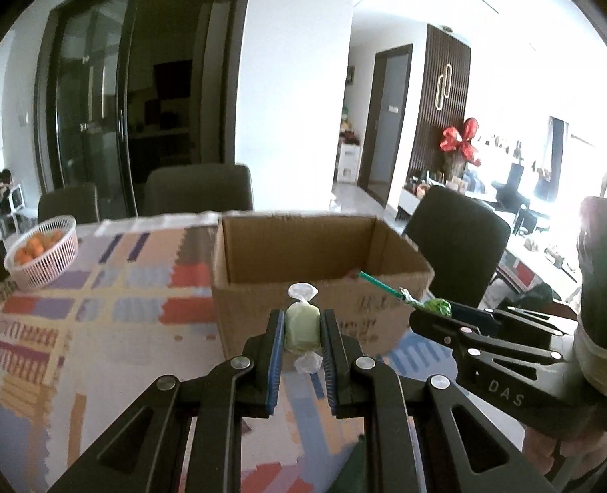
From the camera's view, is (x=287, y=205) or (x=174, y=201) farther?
(x=287, y=205)

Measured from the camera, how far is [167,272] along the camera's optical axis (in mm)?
432

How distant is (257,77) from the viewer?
1.091 meters

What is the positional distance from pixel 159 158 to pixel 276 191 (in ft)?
7.311

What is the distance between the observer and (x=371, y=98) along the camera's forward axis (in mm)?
2992

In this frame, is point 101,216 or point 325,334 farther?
point 101,216

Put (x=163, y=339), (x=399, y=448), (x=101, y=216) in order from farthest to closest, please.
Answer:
(x=101, y=216) > (x=163, y=339) > (x=399, y=448)

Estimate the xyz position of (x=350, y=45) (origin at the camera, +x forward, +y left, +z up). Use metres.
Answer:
(3.092, -0.797, 3.426)

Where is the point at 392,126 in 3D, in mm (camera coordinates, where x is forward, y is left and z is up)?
(2949, -1227, 1664)

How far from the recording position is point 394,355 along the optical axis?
1.056ft

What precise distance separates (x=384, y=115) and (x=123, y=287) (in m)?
3.659

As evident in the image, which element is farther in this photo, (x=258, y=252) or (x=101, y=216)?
(x=101, y=216)

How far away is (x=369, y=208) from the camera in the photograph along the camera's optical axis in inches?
114.92

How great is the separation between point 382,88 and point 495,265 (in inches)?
132.16

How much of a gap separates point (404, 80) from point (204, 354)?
346.1 centimetres

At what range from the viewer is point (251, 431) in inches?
8.38

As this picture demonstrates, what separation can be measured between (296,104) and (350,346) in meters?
1.410

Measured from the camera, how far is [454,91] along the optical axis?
74.88 inches

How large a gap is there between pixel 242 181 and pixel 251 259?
49.7 cm

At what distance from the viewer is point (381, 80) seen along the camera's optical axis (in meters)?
2.832

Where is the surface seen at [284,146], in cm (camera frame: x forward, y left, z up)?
(134.3, 11.0, 57.9)

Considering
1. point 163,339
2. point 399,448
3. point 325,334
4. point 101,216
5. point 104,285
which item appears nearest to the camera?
point 399,448

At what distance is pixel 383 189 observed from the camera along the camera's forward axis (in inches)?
131.66
